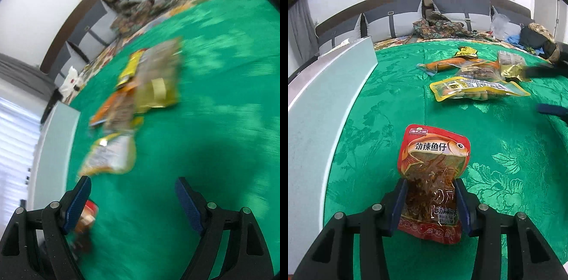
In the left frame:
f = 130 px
Question: Is the red packet located at x=88, y=217 at a shallower depth than the surface at x=49, y=112?
Answer: yes

Question: So is the yellow packet located at x=111, y=157 further from the camera than 3.6 inches, would you say?
Answer: yes

Question: How much distance separates the camera from the surface at x=124, y=65? Roughly is fine.
Answer: about 13 inches

